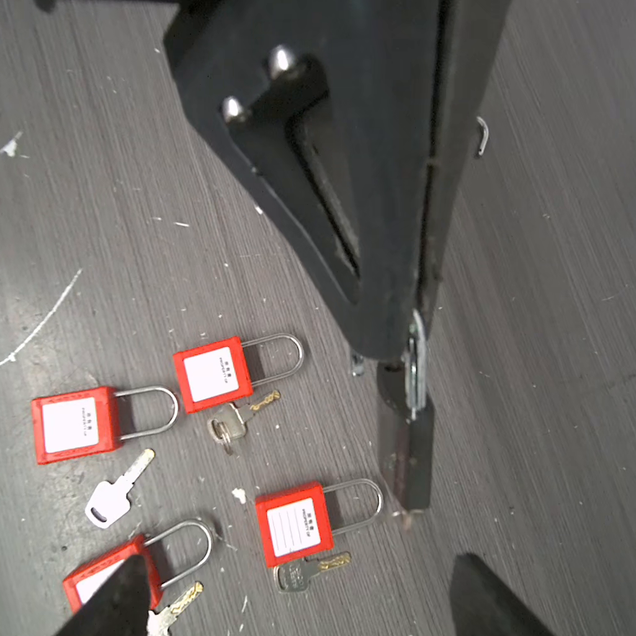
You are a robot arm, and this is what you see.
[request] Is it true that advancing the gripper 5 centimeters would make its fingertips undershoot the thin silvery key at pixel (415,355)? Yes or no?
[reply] No.
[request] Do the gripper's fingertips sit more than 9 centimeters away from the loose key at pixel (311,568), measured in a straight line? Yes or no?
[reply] Yes.
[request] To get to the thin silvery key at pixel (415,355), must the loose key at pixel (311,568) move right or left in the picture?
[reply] Right.
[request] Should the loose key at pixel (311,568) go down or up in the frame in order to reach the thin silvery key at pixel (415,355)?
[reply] Up.
